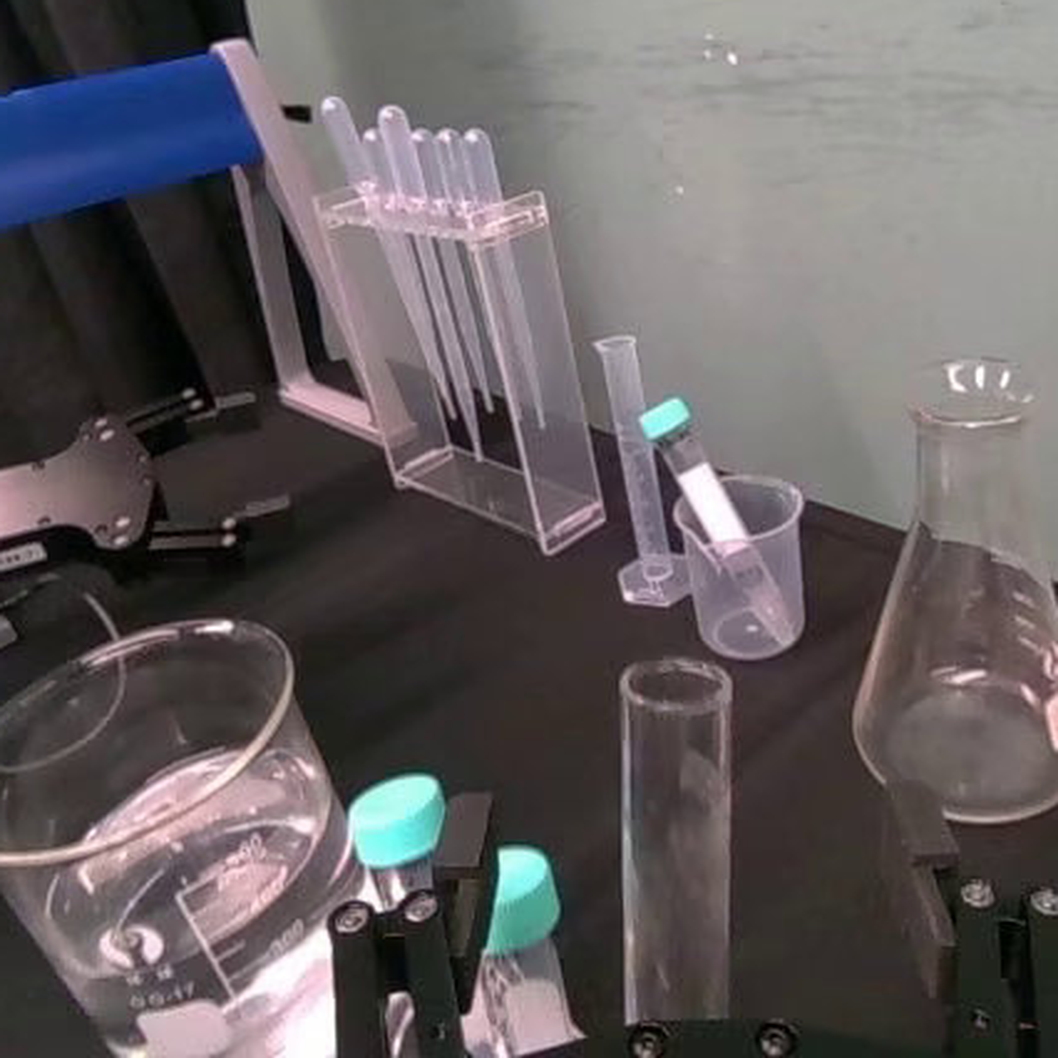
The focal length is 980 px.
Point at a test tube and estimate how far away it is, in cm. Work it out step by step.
Position in the image: (676, 699)
Edges: (624, 840), (728, 840)
Size in pixels = 728 - 624 = 104 px
Actual size: about 1.7 cm
Depth = focal length * actual size / size in pixels = 980 * 1.7 / 104 = 16.0 cm
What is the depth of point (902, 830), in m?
0.161
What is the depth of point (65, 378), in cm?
106.8
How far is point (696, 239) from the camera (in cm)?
89.9
